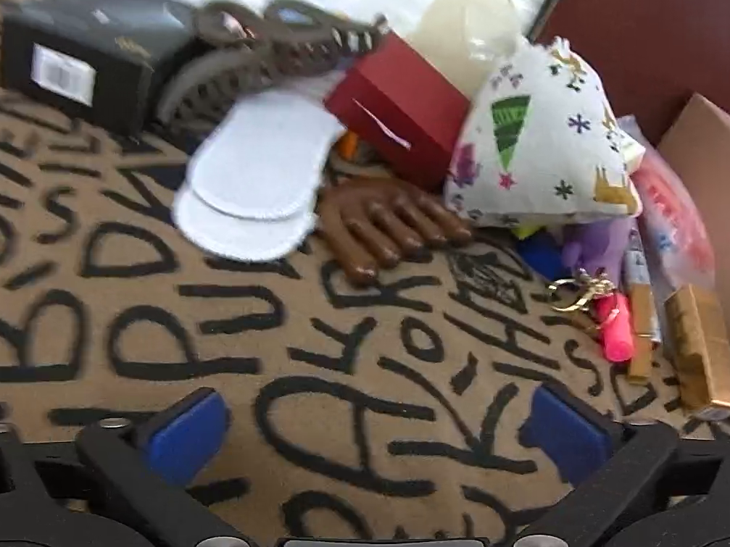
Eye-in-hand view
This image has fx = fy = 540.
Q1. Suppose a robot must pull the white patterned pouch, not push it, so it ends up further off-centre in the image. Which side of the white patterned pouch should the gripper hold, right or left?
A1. Right.

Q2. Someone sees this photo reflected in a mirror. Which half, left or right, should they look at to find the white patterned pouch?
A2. Left.

